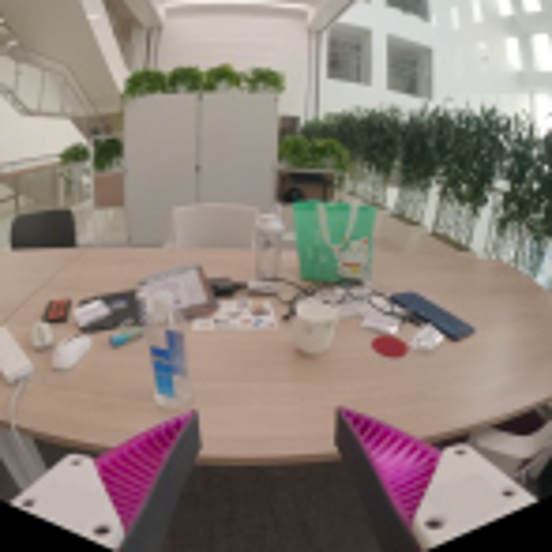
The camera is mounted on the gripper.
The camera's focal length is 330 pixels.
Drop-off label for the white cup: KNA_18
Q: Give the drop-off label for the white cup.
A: KNA_18
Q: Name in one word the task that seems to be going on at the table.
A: Tidying
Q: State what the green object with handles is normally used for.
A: It is normally used for carrying shopping or other items.
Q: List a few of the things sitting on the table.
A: Bottles, green bag, white cup, cables
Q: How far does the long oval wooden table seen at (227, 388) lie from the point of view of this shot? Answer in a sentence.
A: The camera sees the long oval wooden table seen at (227, 388) at a depth of 1.9ft.
